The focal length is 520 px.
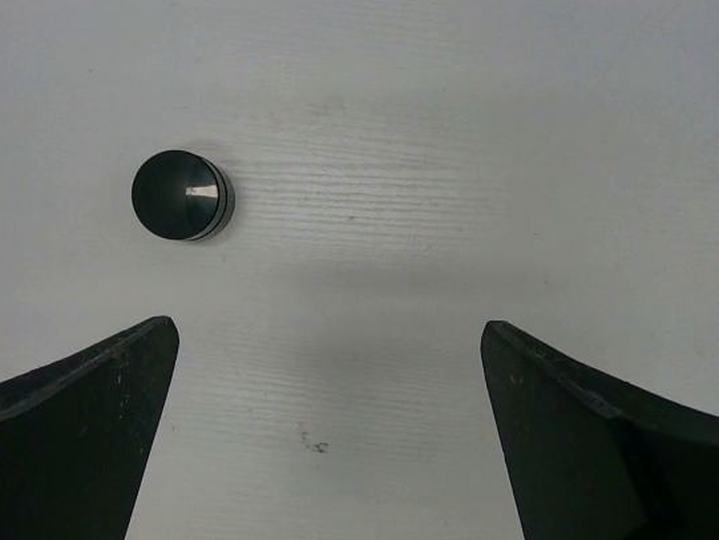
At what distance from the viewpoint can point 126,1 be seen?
0.281 m

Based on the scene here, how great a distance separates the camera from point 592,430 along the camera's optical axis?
84mm

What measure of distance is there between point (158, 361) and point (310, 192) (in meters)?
0.165

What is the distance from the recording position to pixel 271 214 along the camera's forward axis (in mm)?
286

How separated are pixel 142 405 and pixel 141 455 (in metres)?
0.012

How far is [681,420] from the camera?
0.254ft

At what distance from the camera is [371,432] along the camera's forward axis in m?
0.292

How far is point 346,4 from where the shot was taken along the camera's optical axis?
11.06 inches

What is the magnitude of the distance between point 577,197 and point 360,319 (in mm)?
136

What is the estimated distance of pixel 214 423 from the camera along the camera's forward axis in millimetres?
292

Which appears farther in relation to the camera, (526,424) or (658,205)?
(658,205)

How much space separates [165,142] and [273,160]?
0.200 ft

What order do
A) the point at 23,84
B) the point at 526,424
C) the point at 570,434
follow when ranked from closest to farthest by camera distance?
the point at 570,434 < the point at 526,424 < the point at 23,84

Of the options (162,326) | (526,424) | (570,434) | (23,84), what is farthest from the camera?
(23,84)

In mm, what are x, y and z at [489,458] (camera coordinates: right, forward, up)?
(73, 292, -106)

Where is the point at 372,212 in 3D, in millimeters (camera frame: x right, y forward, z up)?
(7, 286, 32)

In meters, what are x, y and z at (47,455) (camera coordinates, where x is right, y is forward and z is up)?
(-0.053, 0.086, -0.031)

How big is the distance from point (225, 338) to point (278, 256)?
0.181ft

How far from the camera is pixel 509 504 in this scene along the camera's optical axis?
29.4 cm

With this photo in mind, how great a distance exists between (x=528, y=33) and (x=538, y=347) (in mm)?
224

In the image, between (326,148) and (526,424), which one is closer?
(526,424)

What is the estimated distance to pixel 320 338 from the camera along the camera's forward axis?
29.0 centimetres

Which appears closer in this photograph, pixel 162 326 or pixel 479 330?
pixel 162 326
